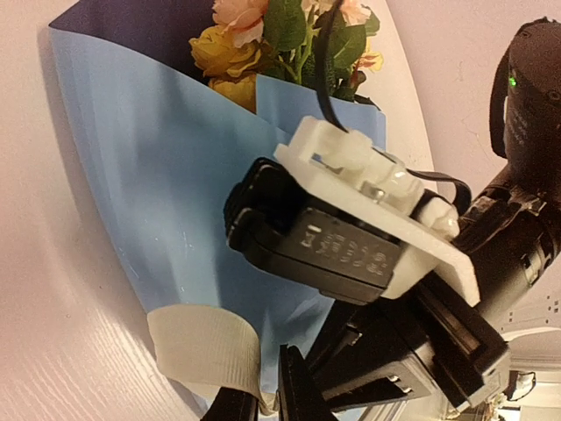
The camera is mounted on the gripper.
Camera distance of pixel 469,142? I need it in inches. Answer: The camera is 21.5 in from pixel 469,142.
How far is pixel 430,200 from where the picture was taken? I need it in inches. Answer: It's roughly 3.7 in from the lens.
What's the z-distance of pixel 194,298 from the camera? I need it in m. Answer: Estimated at 0.138 m.
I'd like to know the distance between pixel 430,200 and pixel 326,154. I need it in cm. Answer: Roughly 4.6 cm in a straight line.
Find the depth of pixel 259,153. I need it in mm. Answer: Roughly 148 mm.
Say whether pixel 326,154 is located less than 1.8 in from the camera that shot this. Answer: No
